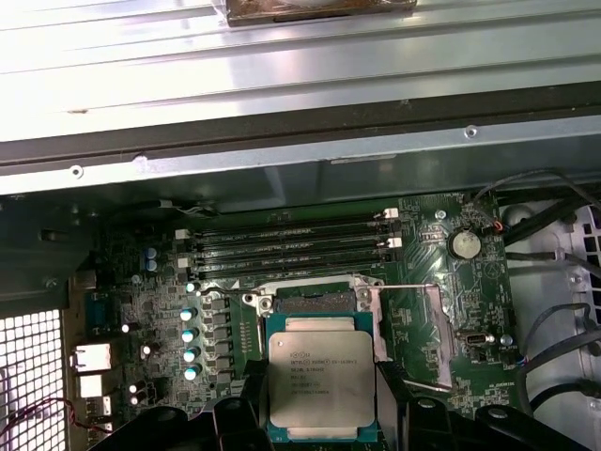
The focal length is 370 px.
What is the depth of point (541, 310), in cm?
28.0
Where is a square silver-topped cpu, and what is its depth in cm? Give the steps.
Position in the image: (322, 371)
Endpoints: (321, 332), (322, 427)
Size in the image = √((322 − 321)² + (427 − 332)²) = 95 px
Physical size ≈ 3.7 cm
Distance from the camera = focal length × physical size / size in the image = 370 × 3.7 / 95 = 14.4 cm
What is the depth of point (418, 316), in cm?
26.8
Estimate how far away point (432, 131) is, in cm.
12.7
